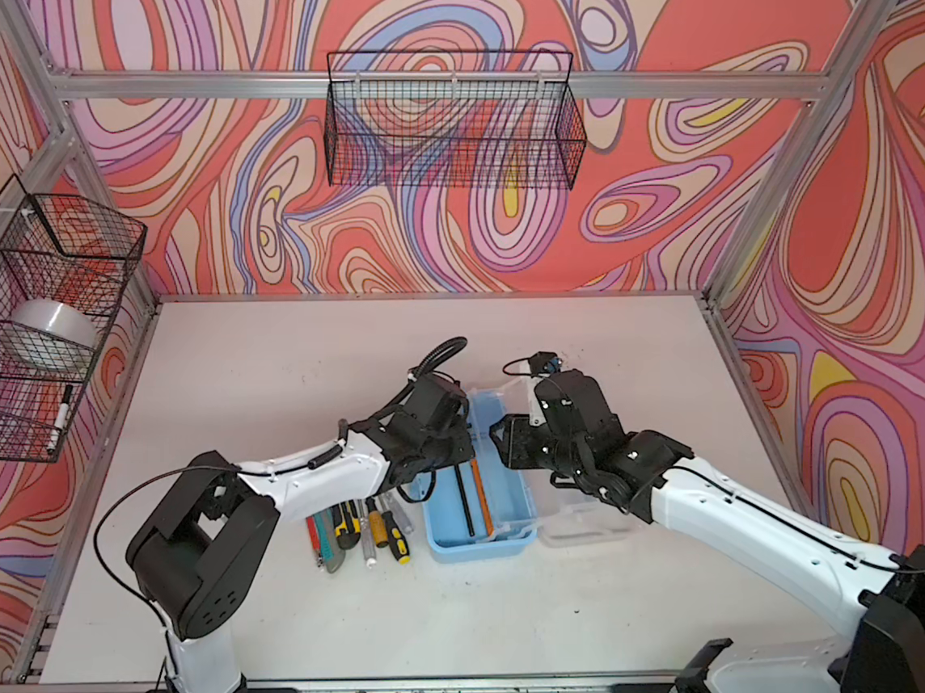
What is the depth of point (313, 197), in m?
1.11
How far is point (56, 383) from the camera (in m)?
0.75
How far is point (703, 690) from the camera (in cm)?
64.7
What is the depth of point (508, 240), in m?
1.18
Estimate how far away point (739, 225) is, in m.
1.15
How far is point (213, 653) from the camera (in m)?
0.58
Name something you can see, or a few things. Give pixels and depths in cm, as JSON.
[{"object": "clear tool box lid", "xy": [576, 515], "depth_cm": 81.5}, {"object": "teal utility knife", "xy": [331, 550], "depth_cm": 87.8}, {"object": "yellow black utility knife", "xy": [348, 534], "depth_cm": 88.9}, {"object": "clear handle screwdriver", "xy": [398, 512], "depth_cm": 91.8}, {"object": "grey tape roll", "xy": [61, 333], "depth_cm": 73.2}]
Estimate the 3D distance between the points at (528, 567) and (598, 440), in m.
0.34
